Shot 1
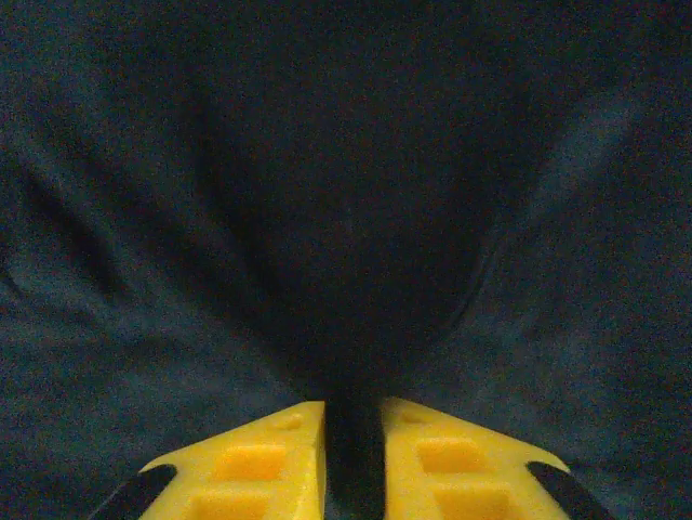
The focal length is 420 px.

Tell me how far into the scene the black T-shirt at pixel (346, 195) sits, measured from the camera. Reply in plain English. Approximately 118 mm.
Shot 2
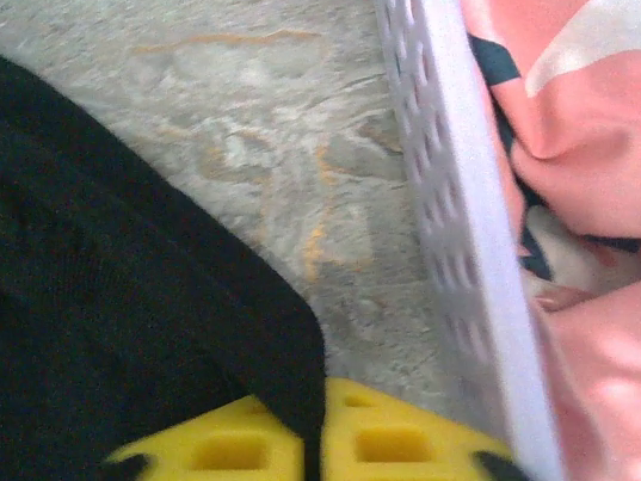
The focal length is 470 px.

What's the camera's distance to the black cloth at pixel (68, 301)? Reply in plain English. The depth is 142 mm.
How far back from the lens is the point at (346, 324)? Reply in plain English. It's 147 mm away.
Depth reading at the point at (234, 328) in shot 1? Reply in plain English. About 126 mm.
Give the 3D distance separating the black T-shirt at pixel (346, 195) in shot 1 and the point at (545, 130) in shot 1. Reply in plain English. Somewhere around 59 mm.
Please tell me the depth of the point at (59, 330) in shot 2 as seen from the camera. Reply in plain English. About 143 mm.
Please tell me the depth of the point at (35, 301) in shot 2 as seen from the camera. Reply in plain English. About 142 mm from the camera.
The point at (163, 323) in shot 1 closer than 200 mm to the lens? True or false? True
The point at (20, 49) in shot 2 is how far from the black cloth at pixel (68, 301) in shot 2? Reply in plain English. Around 95 mm, point to point.
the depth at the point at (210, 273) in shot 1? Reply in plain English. About 122 mm from the camera.
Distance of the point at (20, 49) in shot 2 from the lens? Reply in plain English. I'd say 162 mm.
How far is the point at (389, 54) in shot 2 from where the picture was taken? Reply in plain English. I'd say 141 mm.
